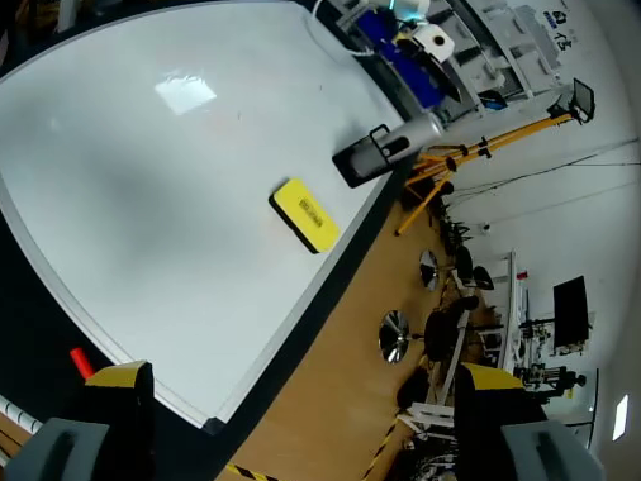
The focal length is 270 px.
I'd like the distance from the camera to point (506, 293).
2.97 m

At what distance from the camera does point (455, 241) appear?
2.69 m

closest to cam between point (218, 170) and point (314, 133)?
point (218, 170)

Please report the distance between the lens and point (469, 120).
1.90 m

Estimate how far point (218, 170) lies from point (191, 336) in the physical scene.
0.21 m

